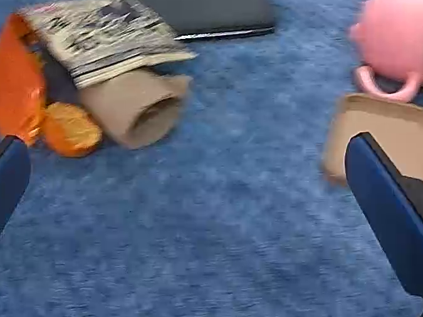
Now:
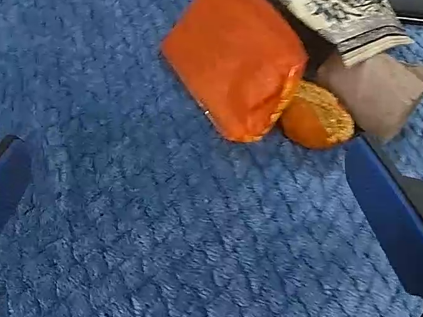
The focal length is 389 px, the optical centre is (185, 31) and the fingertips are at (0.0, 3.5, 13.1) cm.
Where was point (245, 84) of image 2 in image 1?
[17, 110]
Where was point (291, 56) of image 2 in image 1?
[37, 84]
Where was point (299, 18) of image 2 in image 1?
[52, 54]
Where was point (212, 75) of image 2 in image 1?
[1, 106]
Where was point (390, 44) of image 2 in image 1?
[143, 62]
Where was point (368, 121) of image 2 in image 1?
[113, 130]
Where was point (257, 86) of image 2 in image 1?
[23, 110]
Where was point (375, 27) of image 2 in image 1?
[123, 51]
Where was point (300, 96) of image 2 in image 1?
[49, 115]
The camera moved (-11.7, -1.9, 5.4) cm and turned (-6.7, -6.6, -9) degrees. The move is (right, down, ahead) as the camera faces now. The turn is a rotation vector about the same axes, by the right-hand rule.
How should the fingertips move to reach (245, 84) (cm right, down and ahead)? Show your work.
In image 1: (17, 110)
Lens distortion: too large to triangulate
Depth by eye: about 19.1 cm
Right of the camera = (x - centre x) * depth / focal length = (245 - 185) * 19.1 / 389 = 2.9 cm
Down from the camera = (y - centre y) * depth / focal length = (84 - 31) * 19.1 / 389 = 2.6 cm
Offset = (right, down, depth) - fingertips = (2.9, 2.6, 19.1) - (0.0, 3.5, 13.1) = (2.9, -0.9, 6.0) cm
Between the fingers? no
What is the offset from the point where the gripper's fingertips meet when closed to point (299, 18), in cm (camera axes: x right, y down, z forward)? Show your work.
In image 1: (52, 54)
Lens distortion: small
Without the rotation = (52, 54) rotated by (6.7, 6.6, 9) degrees = (102, -8)
Parallax in x = 102 - 299 = -197 px
Pixels from centre = 102 - 185 = -83 px
Depth = (focal length * move right - pixels from centre * move ahead) / parallax = (389 * (-11.7) - (-83) * 5.4) / (-197) = (-4551.3 - (-448.2)) / (-197) = -4103.1 / (-197) = 20.8 cm
Right of the camera: about 6.3 cm
Down from the camera: about -0.7 cm
Offset = (right, down, depth) - fingertips = (6.3, -0.7, 20.8) - (0.0, 3.5, 13.1) = (6.3, -4.2, 7.7) cm
Between the fingers? no
